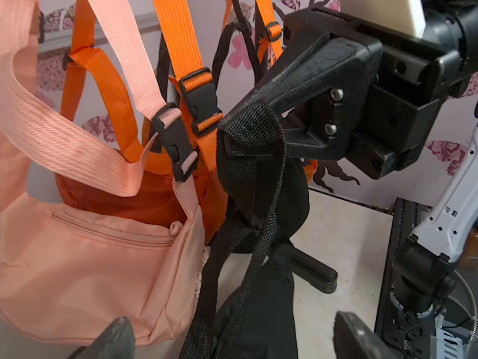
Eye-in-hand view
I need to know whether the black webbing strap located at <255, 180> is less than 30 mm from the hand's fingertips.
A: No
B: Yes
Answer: A: No
